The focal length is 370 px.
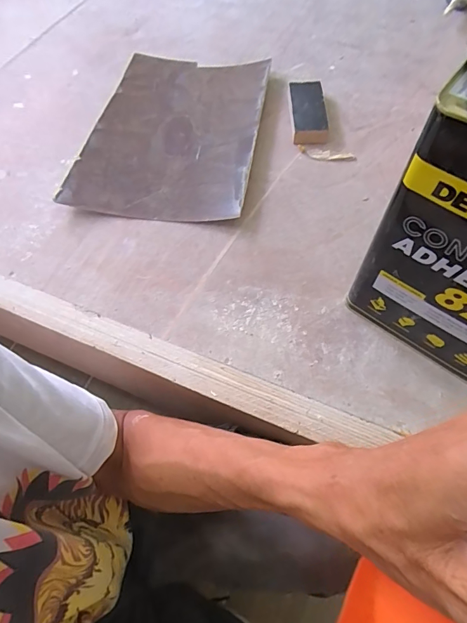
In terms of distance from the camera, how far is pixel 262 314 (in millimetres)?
433

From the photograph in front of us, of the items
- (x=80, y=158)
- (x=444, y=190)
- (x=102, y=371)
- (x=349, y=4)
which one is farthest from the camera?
(x=349, y=4)

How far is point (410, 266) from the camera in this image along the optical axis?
319 millimetres

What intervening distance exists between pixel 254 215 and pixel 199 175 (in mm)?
112

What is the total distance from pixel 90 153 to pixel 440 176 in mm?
490

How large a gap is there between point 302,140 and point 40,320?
1.460ft

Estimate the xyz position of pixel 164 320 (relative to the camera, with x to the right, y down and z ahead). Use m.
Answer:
(-0.080, 0.011, 0.430)

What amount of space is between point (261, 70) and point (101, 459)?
671 mm

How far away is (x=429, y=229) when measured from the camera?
28.0cm

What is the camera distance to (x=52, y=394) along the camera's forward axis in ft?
0.88

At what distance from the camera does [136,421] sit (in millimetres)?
330

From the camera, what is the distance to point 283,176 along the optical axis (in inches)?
21.34

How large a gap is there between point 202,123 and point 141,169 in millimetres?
144

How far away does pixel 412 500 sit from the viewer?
0.14 m

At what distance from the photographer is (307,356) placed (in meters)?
0.41

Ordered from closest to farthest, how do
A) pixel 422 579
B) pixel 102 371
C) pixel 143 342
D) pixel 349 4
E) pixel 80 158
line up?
pixel 422 579
pixel 143 342
pixel 102 371
pixel 80 158
pixel 349 4

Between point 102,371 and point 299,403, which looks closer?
point 299,403

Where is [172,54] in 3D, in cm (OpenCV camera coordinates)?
(-11.6, -48.5, 70.2)

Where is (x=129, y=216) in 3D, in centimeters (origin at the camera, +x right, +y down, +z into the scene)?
(-14.2, -13.1, 50.9)

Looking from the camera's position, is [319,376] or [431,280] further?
[319,376]

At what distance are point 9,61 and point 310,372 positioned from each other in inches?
31.16

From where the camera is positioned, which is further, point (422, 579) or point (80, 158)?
point (80, 158)

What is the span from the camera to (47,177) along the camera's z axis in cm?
54.8
